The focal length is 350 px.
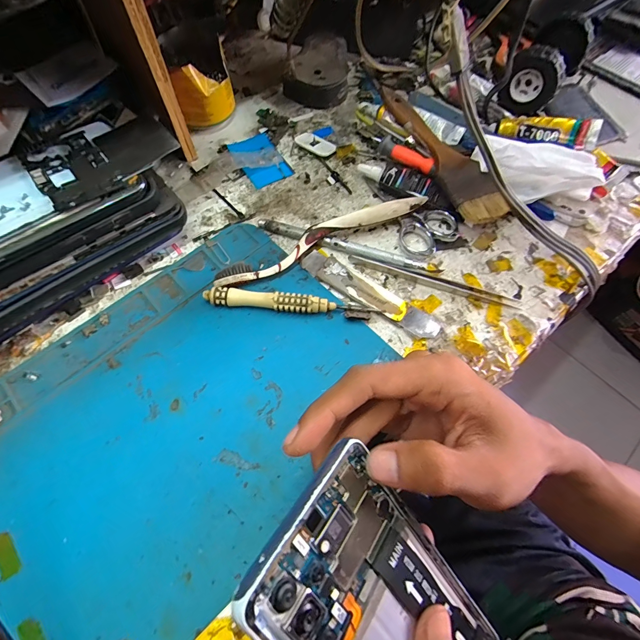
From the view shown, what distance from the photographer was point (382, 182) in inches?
11.77

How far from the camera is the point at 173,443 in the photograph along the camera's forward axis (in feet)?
0.703

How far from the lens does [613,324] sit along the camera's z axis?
113.6cm

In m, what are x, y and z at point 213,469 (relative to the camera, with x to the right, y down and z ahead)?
(-0.063, 0.089, 0.207)

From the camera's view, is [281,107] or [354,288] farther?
[281,107]

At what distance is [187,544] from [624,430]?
1.443m

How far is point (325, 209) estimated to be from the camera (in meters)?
0.300

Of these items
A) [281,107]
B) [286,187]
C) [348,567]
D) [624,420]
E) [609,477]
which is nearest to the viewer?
[348,567]

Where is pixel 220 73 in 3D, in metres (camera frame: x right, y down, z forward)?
(-0.090, -0.222, 0.312)

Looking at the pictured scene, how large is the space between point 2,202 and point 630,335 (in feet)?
4.874

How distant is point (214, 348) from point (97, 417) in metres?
0.083

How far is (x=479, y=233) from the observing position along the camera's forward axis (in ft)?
0.957

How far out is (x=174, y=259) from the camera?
27.5 cm

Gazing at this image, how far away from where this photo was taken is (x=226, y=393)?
22.7 centimetres

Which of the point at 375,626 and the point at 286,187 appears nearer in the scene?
the point at 375,626

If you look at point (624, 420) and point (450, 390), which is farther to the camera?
point (624, 420)

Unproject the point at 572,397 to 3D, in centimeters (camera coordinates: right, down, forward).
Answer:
(86.7, 26.5, 118.7)

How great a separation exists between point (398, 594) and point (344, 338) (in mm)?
143

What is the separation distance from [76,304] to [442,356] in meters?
0.255

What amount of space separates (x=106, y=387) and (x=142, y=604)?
12.3 cm

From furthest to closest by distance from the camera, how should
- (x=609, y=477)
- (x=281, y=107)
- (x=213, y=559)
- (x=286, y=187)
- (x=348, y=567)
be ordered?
(x=281, y=107), (x=286, y=187), (x=609, y=477), (x=213, y=559), (x=348, y=567)

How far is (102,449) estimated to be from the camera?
21.3 cm

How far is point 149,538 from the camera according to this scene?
191mm
